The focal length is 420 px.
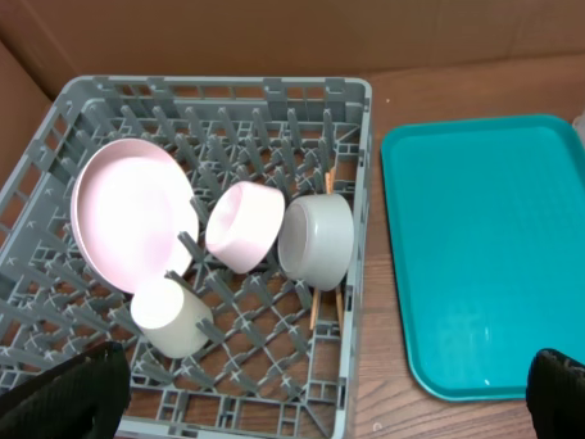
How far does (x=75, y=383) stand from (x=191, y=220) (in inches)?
19.71

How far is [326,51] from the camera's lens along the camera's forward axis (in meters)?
0.729

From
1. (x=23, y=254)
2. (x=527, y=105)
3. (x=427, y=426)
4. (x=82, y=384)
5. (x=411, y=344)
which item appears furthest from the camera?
(x=527, y=105)

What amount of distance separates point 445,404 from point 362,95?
0.427m

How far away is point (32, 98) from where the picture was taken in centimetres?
82.7

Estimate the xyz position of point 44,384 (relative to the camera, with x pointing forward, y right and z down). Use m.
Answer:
(0.075, -0.042, 0.028)

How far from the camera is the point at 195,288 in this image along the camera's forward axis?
56.0 centimetres

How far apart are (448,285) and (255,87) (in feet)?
1.355

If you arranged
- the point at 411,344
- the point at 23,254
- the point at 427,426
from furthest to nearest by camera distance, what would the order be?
the point at 23,254, the point at 411,344, the point at 427,426

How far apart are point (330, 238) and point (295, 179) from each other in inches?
8.16

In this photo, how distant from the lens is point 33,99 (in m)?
0.831

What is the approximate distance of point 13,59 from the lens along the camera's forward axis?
0.794 meters

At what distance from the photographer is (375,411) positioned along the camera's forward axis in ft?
1.549

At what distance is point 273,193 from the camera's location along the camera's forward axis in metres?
0.518

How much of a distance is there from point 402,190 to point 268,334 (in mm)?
282

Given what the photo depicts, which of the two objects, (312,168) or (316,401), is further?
(312,168)

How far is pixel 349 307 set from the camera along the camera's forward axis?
44.2 centimetres

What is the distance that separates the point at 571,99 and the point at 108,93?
0.767 m

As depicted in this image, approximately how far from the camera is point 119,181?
20.31 inches

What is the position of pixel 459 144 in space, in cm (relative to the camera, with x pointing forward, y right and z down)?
(63.8, 26.6, -11.9)

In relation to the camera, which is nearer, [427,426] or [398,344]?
[427,426]

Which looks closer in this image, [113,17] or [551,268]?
[551,268]

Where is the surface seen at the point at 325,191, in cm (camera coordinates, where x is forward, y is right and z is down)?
(61.1, 4.9, -4.0)
